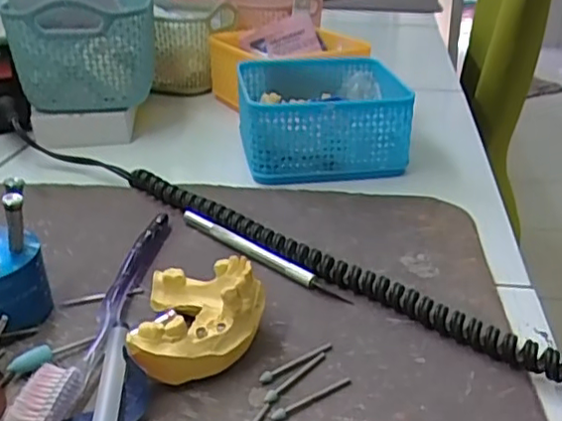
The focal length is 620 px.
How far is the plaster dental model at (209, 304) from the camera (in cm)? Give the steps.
Opposite edges: (128, 332), (257, 332)
Actual size across the line of sight ≈ 6.2 cm
Size in pixels = 257 − 128 = 129 px
Distance = focal length × actual size / size in pixels = 620 × 6.2 / 129 = 29.8 cm
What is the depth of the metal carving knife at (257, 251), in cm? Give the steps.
Opposite edges: (183, 215), (352, 304)
Actual size across the line of sight ≈ 11.6 cm
Size in pixels = √((352 − 183)² + (304 − 215)²) = 191 px
Distance = focal length × actual size / size in pixels = 620 × 11.6 / 191 = 37.7 cm
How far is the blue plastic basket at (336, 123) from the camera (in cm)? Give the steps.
Opposite edges: (239, 121), (412, 121)
Actual size across the line of sight ≈ 14.8 cm
Size in pixels = 412 − 239 = 173 px
Distance = focal length × actual size / size in pixels = 620 × 14.8 / 173 = 53.0 cm
